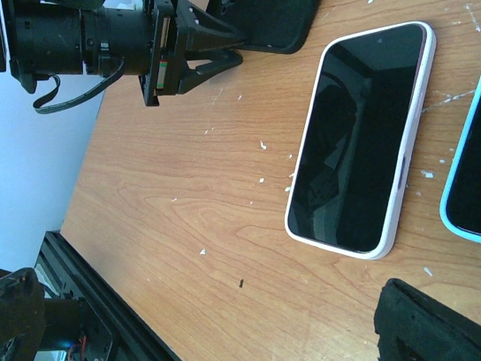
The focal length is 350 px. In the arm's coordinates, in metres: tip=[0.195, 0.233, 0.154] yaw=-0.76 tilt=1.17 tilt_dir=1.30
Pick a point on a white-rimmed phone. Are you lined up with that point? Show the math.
White-rimmed phone: at (372, 76)
Going straight down, the gripper lands at: (419, 313)
Offset right in the image ≈ 0.014 m (measured in the arm's xy plane; from this camera angle, the point appears left of the landing spot)
Offset up in the image ≈ 0.142 m
Image right, in the arm's axes = (cos(yaw), sin(yaw)) = (cos(-0.76), sin(-0.76)) = (0.725, -0.689)
Image up, in the arm's axes = (-sin(yaw), cos(yaw)) = (0.689, 0.725)
Move = offset right × image right + offset up × image up = 0.014 × (0.725, -0.689) + 0.142 × (0.689, 0.725) = (0.108, 0.093) m
Goal = tip + move = (0.195, 0.233) + (0.108, 0.093) = (0.303, 0.326) m
Distance to move = √(0.108² + 0.093²) = 0.143 m
Lined up (within 0.02 m)? 0.143 ≥ 0.02, so no
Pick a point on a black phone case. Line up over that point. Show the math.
Black phone case: at (271, 5)
Going straight down, the gripper lands at: (419, 313)
Offset right in the image ≈ -0.055 m
Offset up in the image ≈ 0.275 m
Image right, in the arm's axes = (cos(yaw), sin(yaw)) = (cos(-0.76), sin(-0.76)) = (0.725, -0.689)
Image up, in the arm's axes = (-sin(yaw), cos(yaw)) = (0.689, 0.725)
Move = offset right × image right + offset up × image up = -0.055 × (0.725, -0.689) + 0.275 × (0.689, 0.725) = (0.150, 0.237) m
Goal = tip + move = (0.195, 0.233) + (0.150, 0.237) = (0.345, 0.470) m
Distance to move = √(0.150² + 0.237²) = 0.280 m
Lined up before the move (within 0.02 m)? 0.280 ≥ 0.02, so no
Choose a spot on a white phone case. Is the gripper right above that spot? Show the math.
White phone case: at (425, 61)
Going straight down, the gripper lands at: (419, 313)
Offset right in the image ≈ 0.044 m
Offset up in the image ≈ 0.133 m
Image right, in the arm's axes = (cos(yaw), sin(yaw)) = (cos(-0.76), sin(-0.76)) = (0.725, -0.689)
Image up, in the arm's axes = (-sin(yaw), cos(yaw)) = (0.689, 0.725)
Move = offset right × image right + offset up × image up = 0.044 × (0.725, -0.689) + 0.133 × (0.689, 0.725) = (0.124, 0.066) m
Goal = tip + move = (0.195, 0.233) + (0.124, 0.066) = (0.319, 0.299) m
Distance to move = √(0.124² + 0.066²) = 0.140 m
Lined up (within 0.02 m)? 0.140 ≥ 0.02, so no
